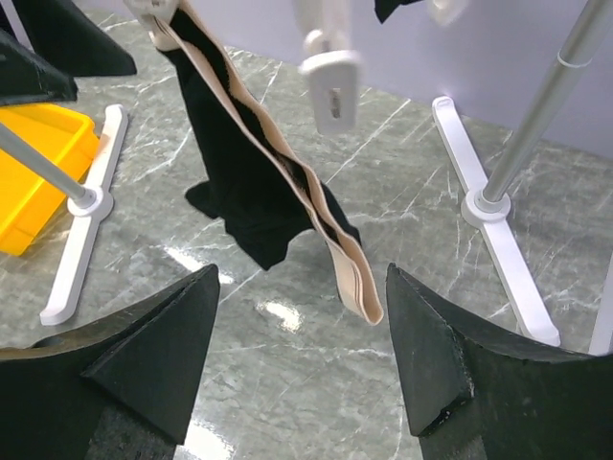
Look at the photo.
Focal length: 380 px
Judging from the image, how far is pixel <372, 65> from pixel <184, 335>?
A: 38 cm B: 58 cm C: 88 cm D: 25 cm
B
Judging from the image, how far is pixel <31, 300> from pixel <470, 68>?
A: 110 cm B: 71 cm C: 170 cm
B
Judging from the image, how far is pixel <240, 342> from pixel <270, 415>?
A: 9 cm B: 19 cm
A
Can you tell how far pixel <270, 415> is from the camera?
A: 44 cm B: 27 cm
A
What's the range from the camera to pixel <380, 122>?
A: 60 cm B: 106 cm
A
